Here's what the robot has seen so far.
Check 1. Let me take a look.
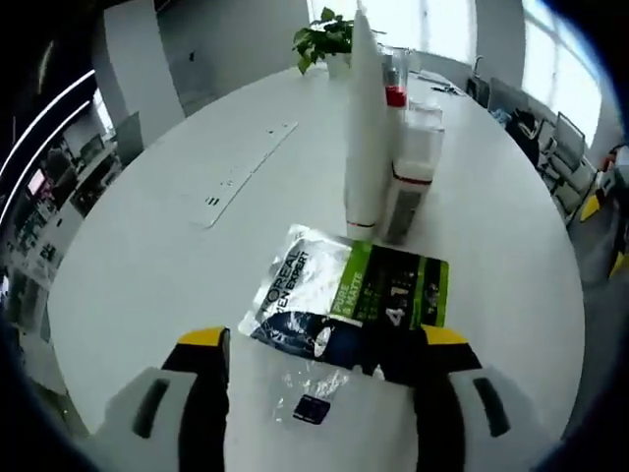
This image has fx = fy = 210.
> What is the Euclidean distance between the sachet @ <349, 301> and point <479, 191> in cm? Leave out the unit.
24.0
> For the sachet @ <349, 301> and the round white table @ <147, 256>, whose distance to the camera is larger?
round white table
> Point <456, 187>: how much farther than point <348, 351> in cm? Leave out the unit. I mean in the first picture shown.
9.7
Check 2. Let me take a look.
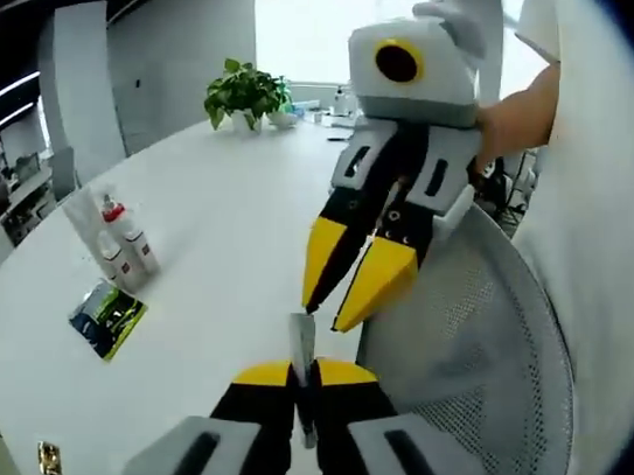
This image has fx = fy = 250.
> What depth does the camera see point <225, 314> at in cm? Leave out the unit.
30.6
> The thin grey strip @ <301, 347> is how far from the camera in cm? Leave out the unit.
9.6
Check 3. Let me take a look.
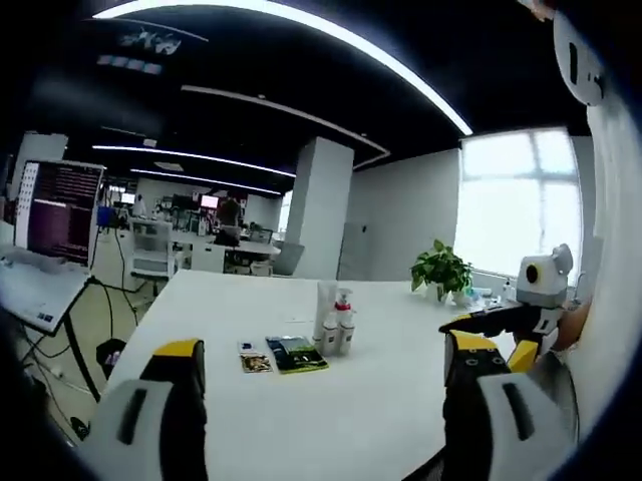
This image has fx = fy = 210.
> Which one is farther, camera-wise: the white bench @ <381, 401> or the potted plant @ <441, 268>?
potted plant
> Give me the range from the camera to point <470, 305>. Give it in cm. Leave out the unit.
104.4
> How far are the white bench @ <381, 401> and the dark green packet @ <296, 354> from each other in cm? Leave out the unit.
22.7
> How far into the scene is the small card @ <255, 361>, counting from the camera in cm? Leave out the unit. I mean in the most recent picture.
39.0
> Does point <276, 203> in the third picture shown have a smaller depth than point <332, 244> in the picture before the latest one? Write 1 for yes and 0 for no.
0
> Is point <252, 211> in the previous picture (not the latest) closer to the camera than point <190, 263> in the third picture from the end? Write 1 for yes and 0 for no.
0
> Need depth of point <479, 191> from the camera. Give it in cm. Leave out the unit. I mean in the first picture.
22.0
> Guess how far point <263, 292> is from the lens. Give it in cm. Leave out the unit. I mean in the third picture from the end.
16.5
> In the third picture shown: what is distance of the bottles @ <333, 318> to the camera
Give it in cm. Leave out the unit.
47.2
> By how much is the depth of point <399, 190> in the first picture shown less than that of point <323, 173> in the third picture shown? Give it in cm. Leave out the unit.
297.1
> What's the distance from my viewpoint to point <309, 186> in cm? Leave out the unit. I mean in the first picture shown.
24.4
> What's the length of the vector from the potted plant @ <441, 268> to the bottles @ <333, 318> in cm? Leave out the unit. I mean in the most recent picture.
80.8
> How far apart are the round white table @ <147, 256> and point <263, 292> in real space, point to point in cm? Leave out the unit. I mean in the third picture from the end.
18.2
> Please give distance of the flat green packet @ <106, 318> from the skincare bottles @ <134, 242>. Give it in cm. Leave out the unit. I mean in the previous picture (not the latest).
13.5
